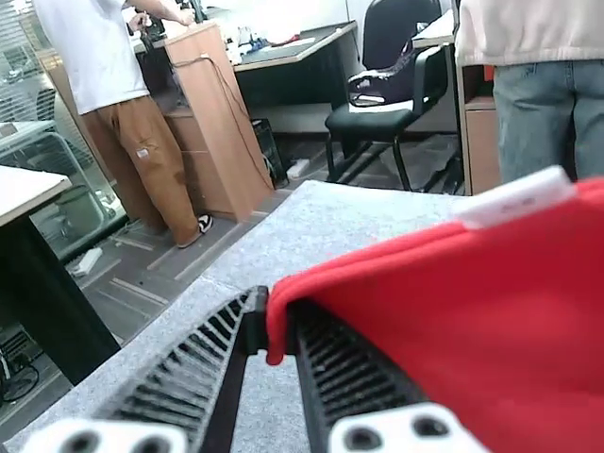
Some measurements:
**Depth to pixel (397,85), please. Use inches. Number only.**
71.6

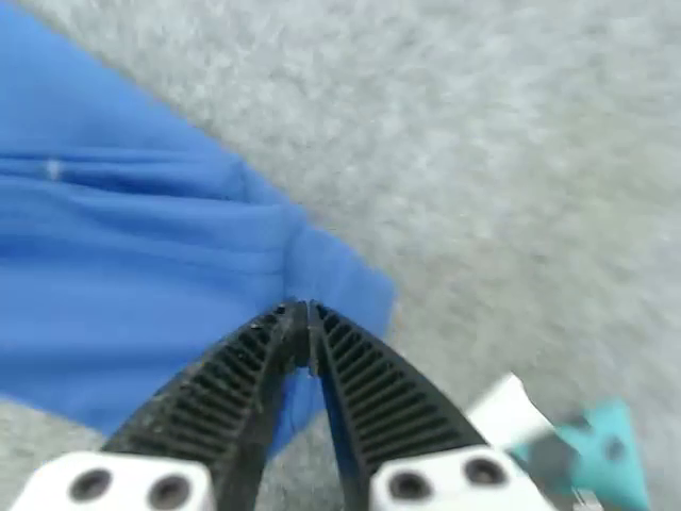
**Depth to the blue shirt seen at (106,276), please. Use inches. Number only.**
6.5

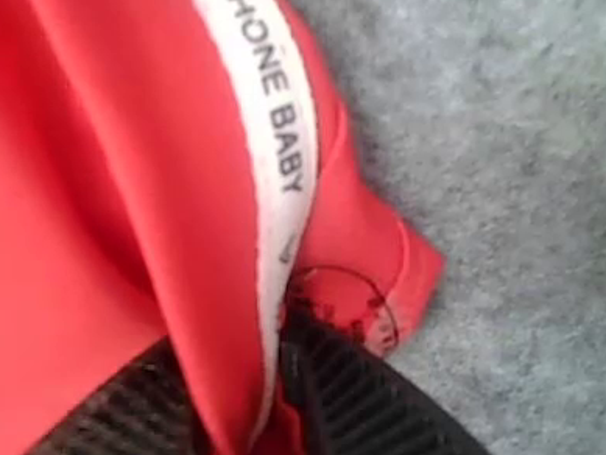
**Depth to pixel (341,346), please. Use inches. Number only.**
4.3

